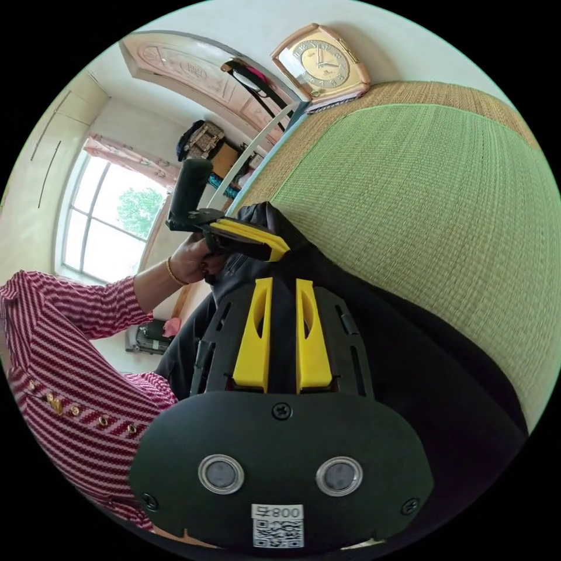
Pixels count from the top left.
The estimated depth of the point at [357, 186] from the camera is 259 mm.
Measured in 3D, the distance from the point at [347, 210] to the point at [305, 220] is 96 mm.
Looking through the camera, the point at [329, 176] is about 321 mm away.
